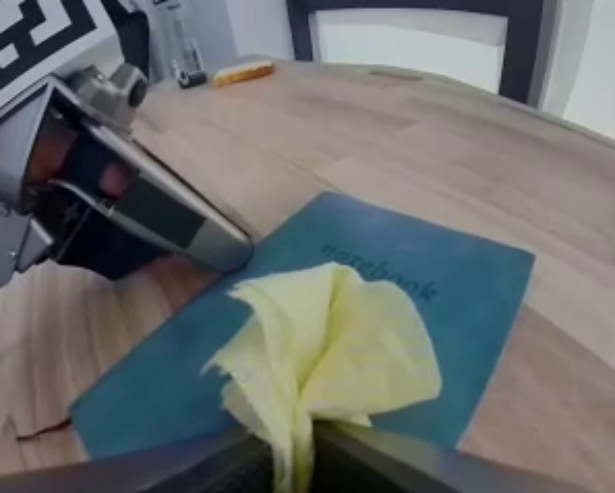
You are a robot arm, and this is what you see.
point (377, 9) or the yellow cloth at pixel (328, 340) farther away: Point (377, 9)
